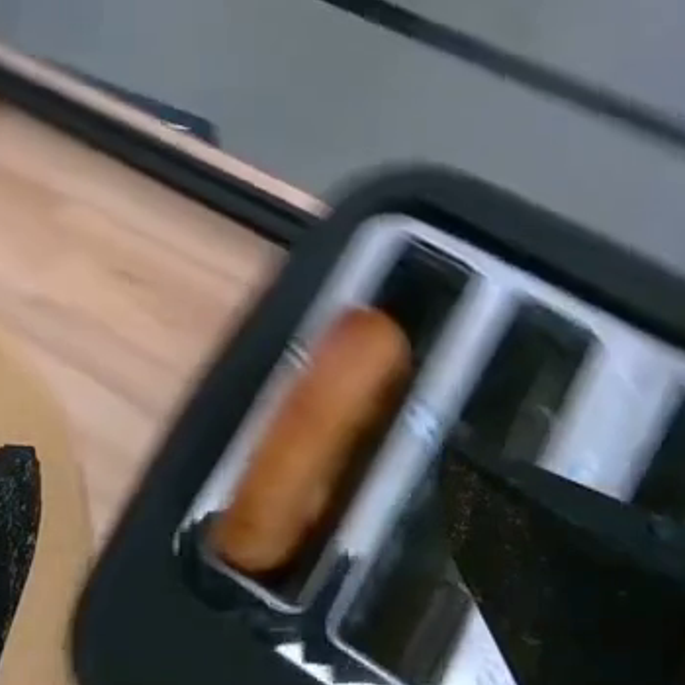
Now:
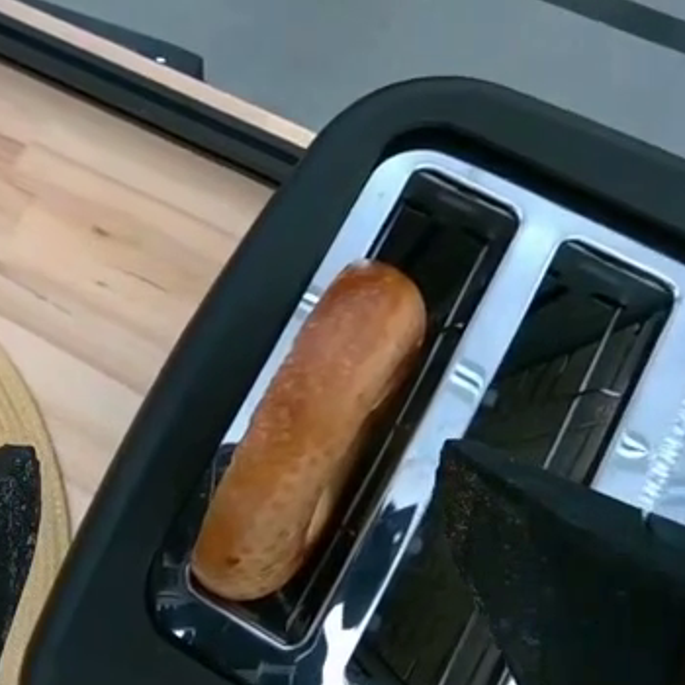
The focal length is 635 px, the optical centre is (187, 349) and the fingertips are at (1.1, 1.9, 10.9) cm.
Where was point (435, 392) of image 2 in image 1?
[416, 415]
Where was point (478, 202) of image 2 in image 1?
[447, 261]
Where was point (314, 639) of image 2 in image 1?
[313, 604]
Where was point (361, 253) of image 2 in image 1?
[354, 299]
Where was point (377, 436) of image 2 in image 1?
[367, 449]
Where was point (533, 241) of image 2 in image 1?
[489, 294]
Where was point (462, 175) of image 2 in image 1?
[435, 239]
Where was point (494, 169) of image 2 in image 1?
[459, 235]
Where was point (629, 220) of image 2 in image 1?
[564, 280]
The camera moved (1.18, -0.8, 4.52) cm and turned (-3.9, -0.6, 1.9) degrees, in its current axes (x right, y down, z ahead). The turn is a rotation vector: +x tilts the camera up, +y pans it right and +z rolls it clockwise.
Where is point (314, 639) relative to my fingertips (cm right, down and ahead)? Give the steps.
Same point in image 1: (313, 604)
Lens distortion: small
Corrected for the turn = (313, 604) rotated by (3.9, 0.6, -1.9) degrees = (324, 551)
Parallax in y = 551 - 639 = -88 px
Pixels from centre = 551 - 349 = 202 px
Depth = (focal length × move down - pixels from centre × move ahead) / parallax = (635 × (-0.8) - 202 × 4.52) / (-88) = (-508 - 913.04) / (-88) = -1421.04 / (-88) = 16.1 cm
Right of the camera = (x - centre x) × depth / focal length = (314 - 187) × 16.1 / 635 = 3.2 cm
Down from the camera = (y - centre y) × depth / focal length = (639 - 349) × 16.1 / 635 = 7.4 cm
From the fingertips = (right, down, depth) - fingertips = (3.2, 7.4, 16.1) - (1.1, 1.9, 10.9) = (2.1, 5.5, 5.2) cm
Would the fingertips close on that exact spot? no
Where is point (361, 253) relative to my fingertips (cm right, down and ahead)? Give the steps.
Same point in image 1: (354, 299)
Lens distortion: small
Corrected for the turn = (354, 299) rotated by (3.9, 0.6, -1.9) degrees = (360, 249)
Parallax in y = 249 - 253 = -4 px, too small to triangulate
Depth by eye ≈ 17.4 cm
Right of the camera = (x - centre x) × depth / focal length = (361 - 187) × 17.4 / 635 = 4.8 cm
Down from the camera = (y - centre y) × depth / focal length = (253 - 349) × 17.4 / 635 = -2.6 cm
From the fingertips = (right, down, depth) - fingertips = (4.8, -2.6, 17.4) - (1.1, 1.9, 10.9) = (3.7, -4.5, 6.5) cm
Would the fingertips close on that exact spot? no
